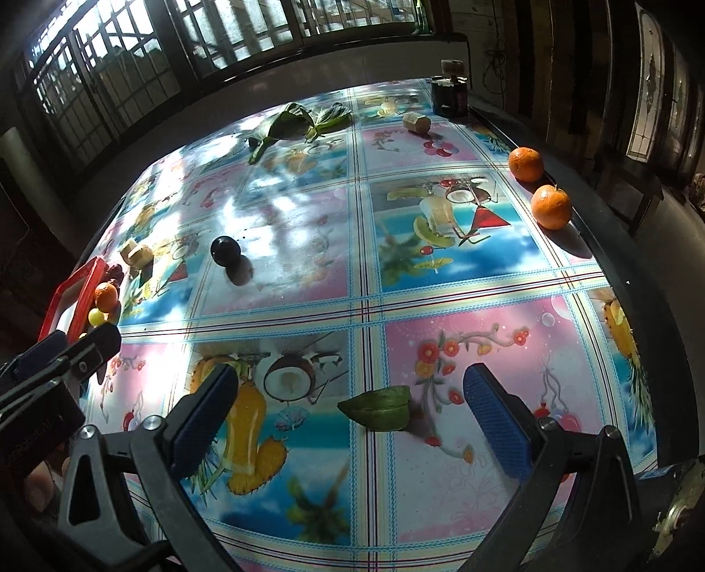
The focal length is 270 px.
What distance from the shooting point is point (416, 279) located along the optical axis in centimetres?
17.5

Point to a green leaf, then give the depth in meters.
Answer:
(379, 412), 0.129 meters

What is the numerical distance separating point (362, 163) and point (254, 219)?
0.133 metres

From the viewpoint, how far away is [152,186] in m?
0.462

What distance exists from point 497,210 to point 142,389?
1.104 feet

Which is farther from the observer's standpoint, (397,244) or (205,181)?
(205,181)

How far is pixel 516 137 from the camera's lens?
0.250m

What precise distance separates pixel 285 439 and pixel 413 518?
81 millimetres

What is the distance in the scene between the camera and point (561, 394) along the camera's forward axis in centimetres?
10.8

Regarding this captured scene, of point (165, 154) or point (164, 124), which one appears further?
point (165, 154)

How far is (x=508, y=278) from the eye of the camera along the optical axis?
159 mm

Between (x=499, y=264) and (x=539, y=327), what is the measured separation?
53mm

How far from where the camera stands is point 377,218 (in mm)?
219

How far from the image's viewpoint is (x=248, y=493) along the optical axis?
0.114 metres

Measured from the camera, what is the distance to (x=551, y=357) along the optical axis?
12.2 cm

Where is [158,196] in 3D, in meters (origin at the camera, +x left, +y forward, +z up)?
(0.369, 0.407, 0.181)

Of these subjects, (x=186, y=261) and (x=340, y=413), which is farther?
(x=186, y=261)

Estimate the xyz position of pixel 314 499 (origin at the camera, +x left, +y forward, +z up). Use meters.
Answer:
(0.018, 0.108, -0.108)
